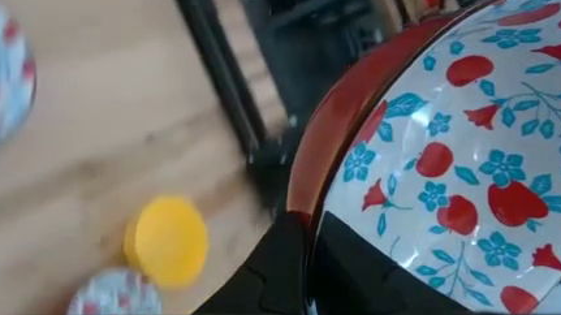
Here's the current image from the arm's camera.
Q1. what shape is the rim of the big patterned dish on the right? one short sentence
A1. The rim is curved, like part of a circle.

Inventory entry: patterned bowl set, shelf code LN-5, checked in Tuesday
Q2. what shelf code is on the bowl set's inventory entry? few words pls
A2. Shelf code LN-5

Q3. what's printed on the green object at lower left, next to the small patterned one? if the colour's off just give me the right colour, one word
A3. Yellow

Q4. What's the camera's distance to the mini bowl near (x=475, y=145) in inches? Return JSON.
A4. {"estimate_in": 6.2}

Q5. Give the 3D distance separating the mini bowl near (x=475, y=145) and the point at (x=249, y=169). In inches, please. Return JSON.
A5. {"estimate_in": 25.0}

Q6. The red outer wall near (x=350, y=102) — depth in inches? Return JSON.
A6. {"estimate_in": 4.0}

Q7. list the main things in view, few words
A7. floral bowls, yellow round object, black gripper, wooden surface

